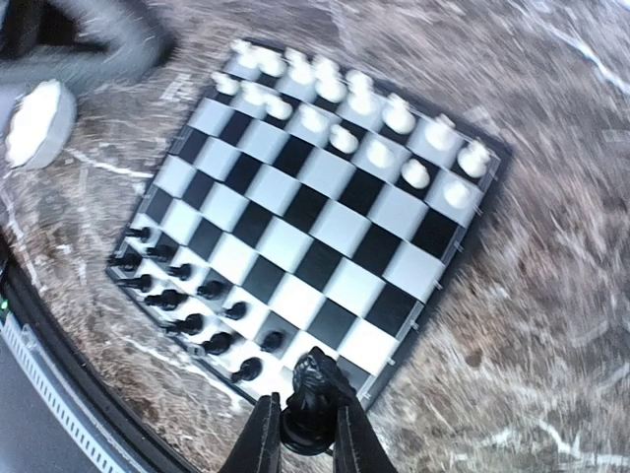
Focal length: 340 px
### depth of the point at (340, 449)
Roughly 65mm.

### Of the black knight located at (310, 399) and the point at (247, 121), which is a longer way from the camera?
The point at (247, 121).

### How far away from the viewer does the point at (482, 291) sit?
Roughly 235mm.

